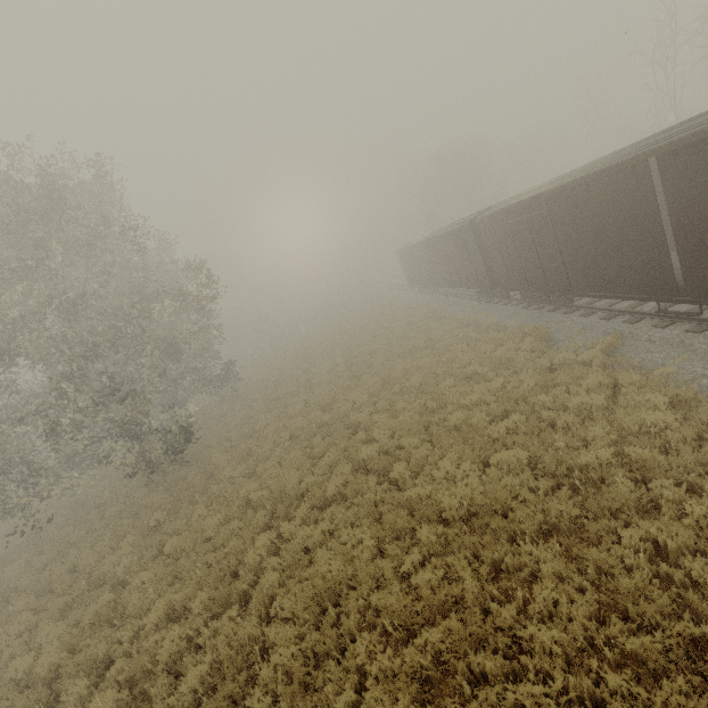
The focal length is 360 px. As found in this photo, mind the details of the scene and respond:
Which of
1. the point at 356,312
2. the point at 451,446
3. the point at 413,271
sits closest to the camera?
the point at 451,446

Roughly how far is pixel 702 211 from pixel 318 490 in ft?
36.1

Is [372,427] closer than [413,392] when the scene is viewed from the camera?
Yes

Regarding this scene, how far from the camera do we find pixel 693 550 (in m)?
5.24

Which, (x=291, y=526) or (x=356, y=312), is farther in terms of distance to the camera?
(x=356, y=312)

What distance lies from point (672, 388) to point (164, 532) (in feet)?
50.1

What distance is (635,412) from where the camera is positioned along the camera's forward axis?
7.61 m

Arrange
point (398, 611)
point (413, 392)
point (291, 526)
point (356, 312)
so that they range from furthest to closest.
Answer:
1. point (356, 312)
2. point (413, 392)
3. point (291, 526)
4. point (398, 611)

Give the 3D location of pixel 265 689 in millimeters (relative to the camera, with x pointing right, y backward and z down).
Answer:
(-1366, -5708, 5204)

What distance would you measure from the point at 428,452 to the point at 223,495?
26.1 ft

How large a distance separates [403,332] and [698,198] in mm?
18014

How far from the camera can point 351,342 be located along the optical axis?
29.9 metres

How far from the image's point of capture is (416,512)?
7925mm

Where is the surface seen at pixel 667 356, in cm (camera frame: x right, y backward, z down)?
(804, -928, 8)

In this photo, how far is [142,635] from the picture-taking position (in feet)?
27.3

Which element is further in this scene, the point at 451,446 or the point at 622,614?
the point at 451,446

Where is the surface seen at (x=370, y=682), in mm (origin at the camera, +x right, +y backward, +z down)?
(235, -5185, 4640)

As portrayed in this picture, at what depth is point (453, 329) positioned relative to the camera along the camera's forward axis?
2095 centimetres

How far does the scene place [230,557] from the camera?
9.41 metres

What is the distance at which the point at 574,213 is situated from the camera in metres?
11.0

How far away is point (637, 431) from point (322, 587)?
7266mm

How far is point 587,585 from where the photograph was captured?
534 centimetres
